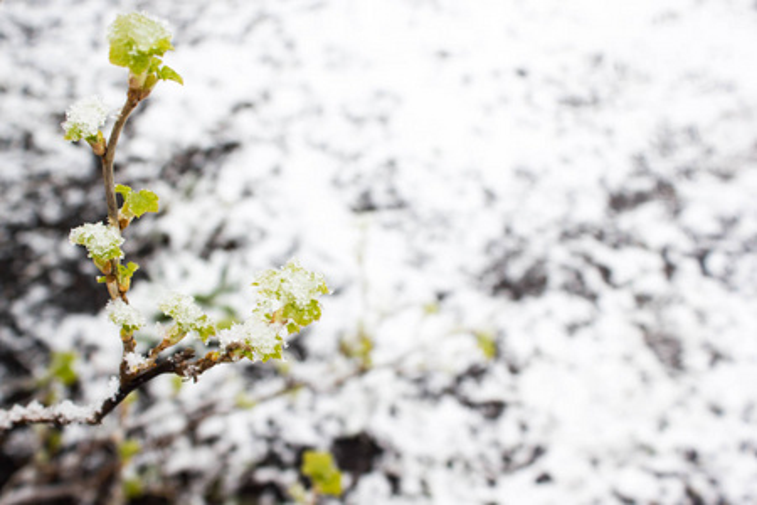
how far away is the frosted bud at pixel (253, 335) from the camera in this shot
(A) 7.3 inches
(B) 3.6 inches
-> A
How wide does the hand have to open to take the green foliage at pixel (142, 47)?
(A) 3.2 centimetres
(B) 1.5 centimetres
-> B
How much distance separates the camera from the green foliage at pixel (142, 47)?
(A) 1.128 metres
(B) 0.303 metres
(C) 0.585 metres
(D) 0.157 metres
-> D
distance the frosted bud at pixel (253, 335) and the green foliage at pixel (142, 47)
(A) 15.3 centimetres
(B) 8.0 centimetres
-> B
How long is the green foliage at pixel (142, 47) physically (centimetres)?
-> 2.2 centimetres
